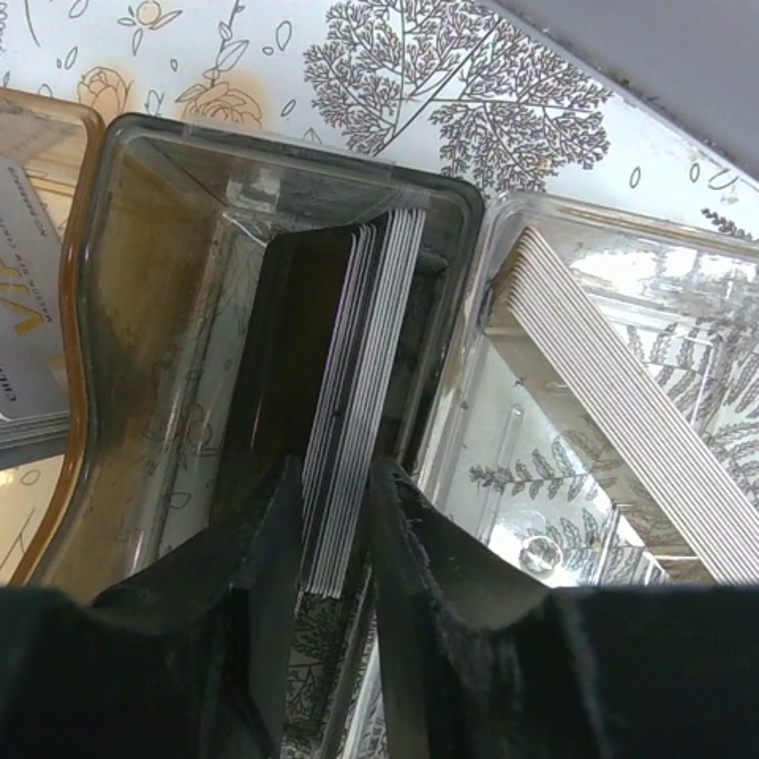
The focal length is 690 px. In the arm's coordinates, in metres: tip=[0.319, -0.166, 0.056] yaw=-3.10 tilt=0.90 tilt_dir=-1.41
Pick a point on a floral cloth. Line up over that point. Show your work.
Floral cloth: at (407, 79)
Where the gripper would land: (333, 471)
Error right in the picture ≈ 0.014 m
Error up in the picture ≈ 0.109 m
Picture right, in the arm's axes = (cos(yaw), sin(yaw)) = (cos(-3.10), sin(-3.10)) = (-0.999, -0.042)
Picture up, in the arm's axes = (-sin(yaw), cos(yaw)) = (0.042, -0.999)
Move = error right × picture right + error up × picture up = 0.014 × (-0.999, -0.042) + 0.109 × (0.042, -0.999) = (-0.009, -0.109) m
Target = tip + move = (0.319, -0.166) + (-0.009, -0.109) = (0.310, -0.275) m
Distance to move = √((-0.009)² + (-0.109)²) = 0.109 m
Lined up to begin with (within 0.02 m)? 0.109 ≥ 0.02, so no
